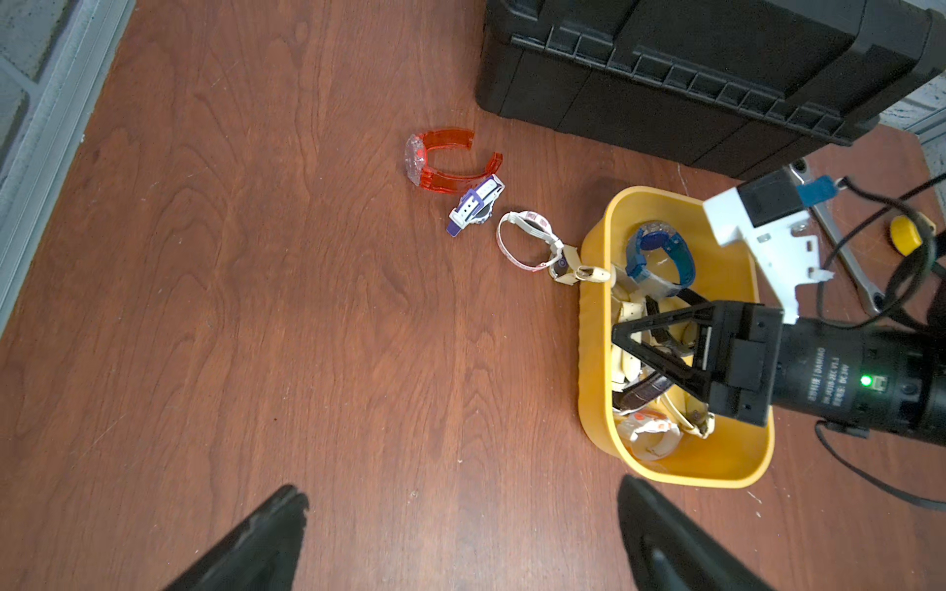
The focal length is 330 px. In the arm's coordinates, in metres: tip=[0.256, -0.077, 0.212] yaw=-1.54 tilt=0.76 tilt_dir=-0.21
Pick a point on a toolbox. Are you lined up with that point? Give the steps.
Toolbox: at (691, 67)
Going straight down, the gripper lands at: (416, 428)
Gap right in the picture ~ 0.229 m
Gap up in the picture ~ 0.293 m
Picture right, in the arm's axes = (cos(yaw), sin(yaw)) = (cos(-1.54), sin(-1.54)) = (0.031, -1.000)
Picture up, in the arm's axes = (-sin(yaw), cos(yaw)) = (1.000, 0.031)
Move = gap right * picture right + gap up * picture up = 0.229 * (0.031, -1.000) + 0.293 * (1.000, 0.031) = (0.300, -0.220) m
Target = tip + move = (0.256, -0.077) + (0.300, -0.220) = (0.556, -0.297) m
Distance to move = sqrt(0.300**2 + (-0.220)**2) = 0.372 m
Lined up (within 0.02 m)? 0.372 >= 0.02, so no
